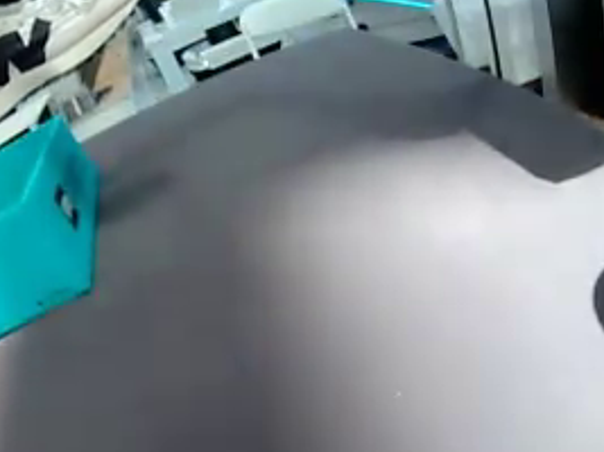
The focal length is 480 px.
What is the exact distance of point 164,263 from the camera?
519 millimetres

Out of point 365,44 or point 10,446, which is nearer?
point 10,446

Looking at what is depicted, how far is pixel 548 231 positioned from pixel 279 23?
169.2cm

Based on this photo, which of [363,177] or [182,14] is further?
[182,14]

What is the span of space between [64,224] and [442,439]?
0.475m

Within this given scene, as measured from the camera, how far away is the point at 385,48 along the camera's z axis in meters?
0.905

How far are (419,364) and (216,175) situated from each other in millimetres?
422

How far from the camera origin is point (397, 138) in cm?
59.2

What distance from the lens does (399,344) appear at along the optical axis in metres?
0.343

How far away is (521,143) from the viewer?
51.2 cm

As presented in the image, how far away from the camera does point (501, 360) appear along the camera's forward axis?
307 millimetres

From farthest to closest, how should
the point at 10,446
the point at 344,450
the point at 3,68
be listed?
the point at 3,68 → the point at 10,446 → the point at 344,450

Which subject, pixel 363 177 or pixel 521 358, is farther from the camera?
pixel 363 177

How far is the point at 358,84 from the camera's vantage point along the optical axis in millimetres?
778

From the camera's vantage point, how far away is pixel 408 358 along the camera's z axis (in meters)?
0.331

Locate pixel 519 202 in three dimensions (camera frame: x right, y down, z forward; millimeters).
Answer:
(211, -30, 434)

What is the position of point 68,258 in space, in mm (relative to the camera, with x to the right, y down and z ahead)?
(-264, 31, 500)

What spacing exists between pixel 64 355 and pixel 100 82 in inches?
127.19

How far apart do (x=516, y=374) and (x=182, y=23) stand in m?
2.145

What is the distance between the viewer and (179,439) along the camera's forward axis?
323 mm

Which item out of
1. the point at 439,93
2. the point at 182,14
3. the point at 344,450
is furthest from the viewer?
the point at 182,14

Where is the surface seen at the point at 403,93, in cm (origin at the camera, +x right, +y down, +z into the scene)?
(15.7, -20.2, 69.8)

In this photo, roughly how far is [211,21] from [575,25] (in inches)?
62.40
